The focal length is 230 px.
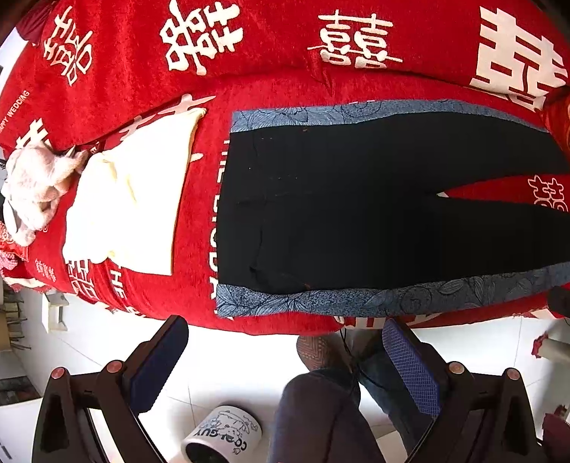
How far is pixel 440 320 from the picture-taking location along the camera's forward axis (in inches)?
11.83

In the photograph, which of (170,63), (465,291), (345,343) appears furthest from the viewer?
(345,343)

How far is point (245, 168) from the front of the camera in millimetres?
362

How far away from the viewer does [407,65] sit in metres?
0.335

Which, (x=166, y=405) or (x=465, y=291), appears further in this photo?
(x=166, y=405)

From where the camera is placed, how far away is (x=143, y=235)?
1.262 feet

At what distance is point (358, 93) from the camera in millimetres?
398

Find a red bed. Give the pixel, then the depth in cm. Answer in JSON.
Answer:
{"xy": [282, 86], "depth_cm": 43.5}

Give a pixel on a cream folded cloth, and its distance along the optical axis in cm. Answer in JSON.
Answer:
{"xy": [126, 203], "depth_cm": 41.6}

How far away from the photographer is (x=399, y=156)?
0.320 metres

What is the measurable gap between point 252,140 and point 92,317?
4.751 ft

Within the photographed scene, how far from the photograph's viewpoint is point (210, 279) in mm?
352

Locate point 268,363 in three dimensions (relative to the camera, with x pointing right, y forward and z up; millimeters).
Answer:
(-61, 752, -477)

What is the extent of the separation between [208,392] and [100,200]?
2.710 feet

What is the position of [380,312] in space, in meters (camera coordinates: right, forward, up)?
(0.131, 0.289, -0.109)

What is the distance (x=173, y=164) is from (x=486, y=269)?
1.863ft

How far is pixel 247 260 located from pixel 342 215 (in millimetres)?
144

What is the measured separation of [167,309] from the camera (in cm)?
38.9

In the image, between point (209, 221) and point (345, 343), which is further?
point (345, 343)
